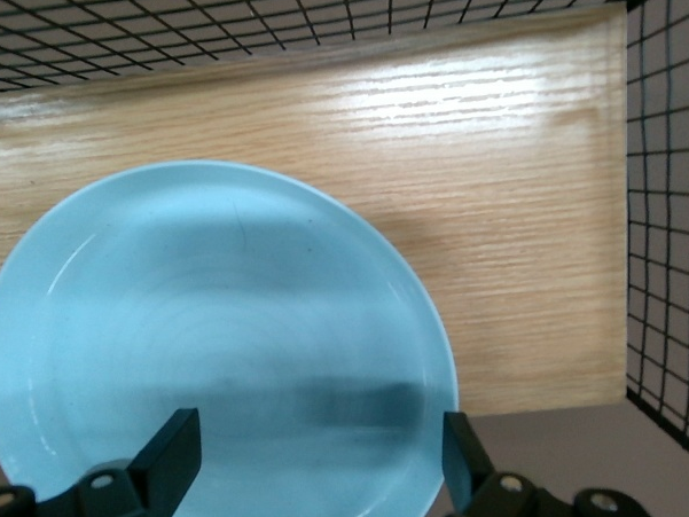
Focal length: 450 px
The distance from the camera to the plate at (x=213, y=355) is eighteen centimetres.
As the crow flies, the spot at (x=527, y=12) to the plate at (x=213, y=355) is eighteen centimetres.
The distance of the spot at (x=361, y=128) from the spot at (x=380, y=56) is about three centimetres.
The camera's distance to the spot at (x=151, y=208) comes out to sixteen centimetres.
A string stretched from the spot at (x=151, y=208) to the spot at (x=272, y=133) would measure five centimetres.
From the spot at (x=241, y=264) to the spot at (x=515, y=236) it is eleven centimetres.
